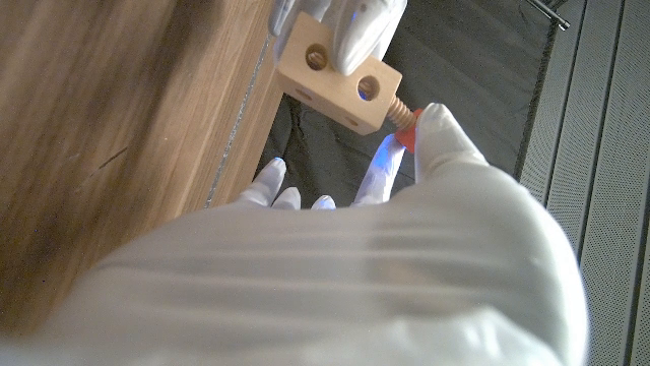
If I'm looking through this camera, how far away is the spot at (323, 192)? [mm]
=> Approximately 627 millimetres
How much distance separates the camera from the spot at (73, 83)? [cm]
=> Approximately 10.5 centimetres
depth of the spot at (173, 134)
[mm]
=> Approximately 192 millimetres
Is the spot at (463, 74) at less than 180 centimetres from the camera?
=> Yes
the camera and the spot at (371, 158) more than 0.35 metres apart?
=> Yes
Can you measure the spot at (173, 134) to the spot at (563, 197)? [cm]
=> Approximately 178.9 centimetres
